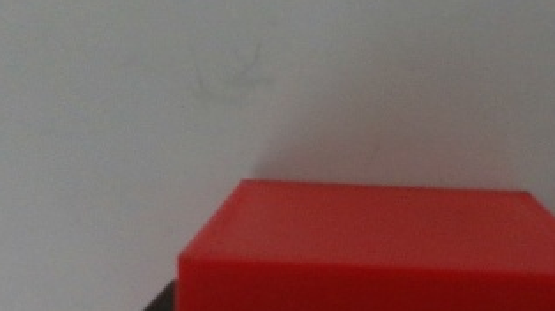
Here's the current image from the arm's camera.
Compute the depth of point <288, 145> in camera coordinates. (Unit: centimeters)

It's roughly 14.5 cm from the lens.

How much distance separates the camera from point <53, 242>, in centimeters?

Depth: 15.1 cm.

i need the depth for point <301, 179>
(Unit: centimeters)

That's 14.6 cm.

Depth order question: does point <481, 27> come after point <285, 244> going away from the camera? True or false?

true

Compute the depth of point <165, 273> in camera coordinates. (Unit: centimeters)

I'd estimate 15.0 cm.

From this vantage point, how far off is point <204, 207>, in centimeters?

Roughly 14.8 cm from the viewpoint.

